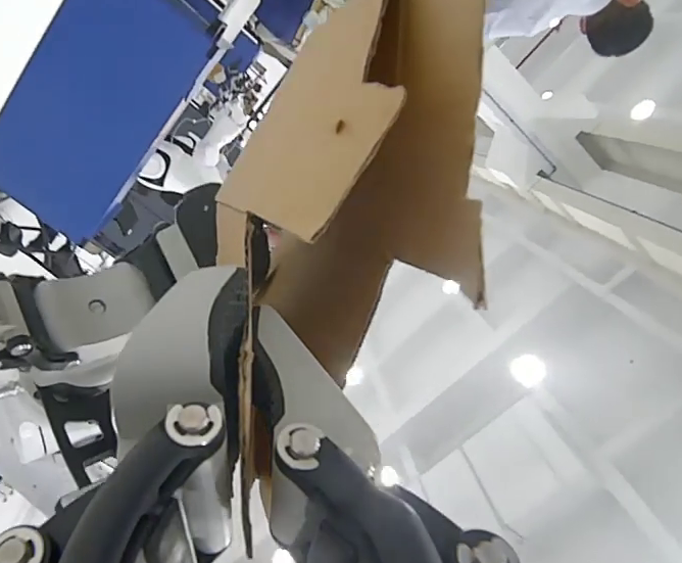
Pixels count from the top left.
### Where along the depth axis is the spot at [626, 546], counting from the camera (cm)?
It's roughly 420.7 cm from the lens.

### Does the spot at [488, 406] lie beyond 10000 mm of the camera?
no

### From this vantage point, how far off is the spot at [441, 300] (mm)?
Close to 6957 mm.

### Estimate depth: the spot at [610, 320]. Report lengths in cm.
About 550.4 cm from the camera.

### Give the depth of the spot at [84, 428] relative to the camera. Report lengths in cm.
I'd say 26.5 cm.

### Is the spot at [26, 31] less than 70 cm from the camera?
yes

